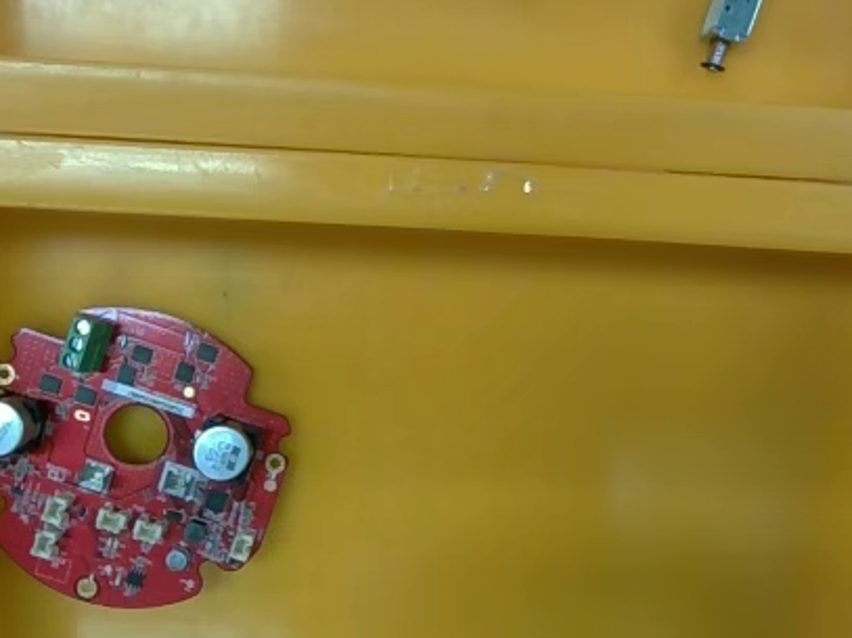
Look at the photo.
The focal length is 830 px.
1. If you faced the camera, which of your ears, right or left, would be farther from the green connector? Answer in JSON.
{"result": "left"}
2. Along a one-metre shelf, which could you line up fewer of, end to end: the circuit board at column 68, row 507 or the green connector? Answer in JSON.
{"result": "the circuit board"}
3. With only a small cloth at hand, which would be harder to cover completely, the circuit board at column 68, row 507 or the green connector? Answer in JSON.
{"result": "the circuit board"}
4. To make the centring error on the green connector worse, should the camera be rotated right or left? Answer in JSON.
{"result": "right"}
